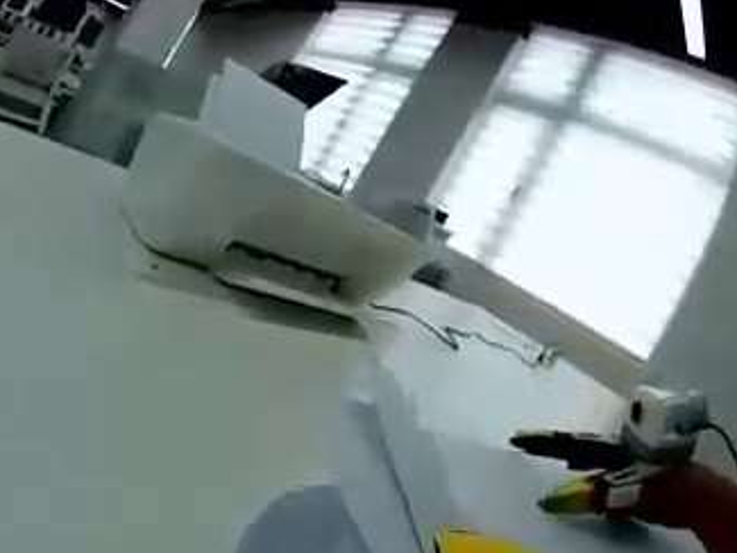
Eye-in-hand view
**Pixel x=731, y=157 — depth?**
2.08m.

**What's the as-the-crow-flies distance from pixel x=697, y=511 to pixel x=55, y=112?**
3.25m.

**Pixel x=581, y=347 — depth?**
2.40m.

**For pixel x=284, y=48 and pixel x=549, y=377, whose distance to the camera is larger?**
Pixel x=284, y=48.

